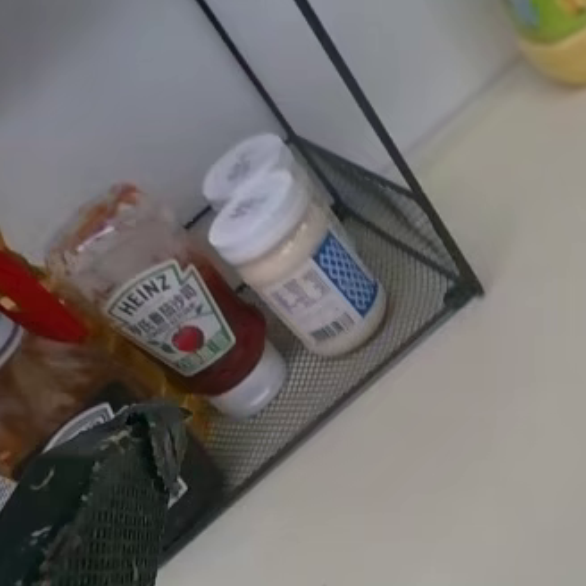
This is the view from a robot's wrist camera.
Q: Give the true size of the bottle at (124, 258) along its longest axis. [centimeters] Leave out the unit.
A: 15.2
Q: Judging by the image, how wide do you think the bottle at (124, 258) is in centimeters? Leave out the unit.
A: 6.4
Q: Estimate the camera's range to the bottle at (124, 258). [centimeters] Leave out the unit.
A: 38.1
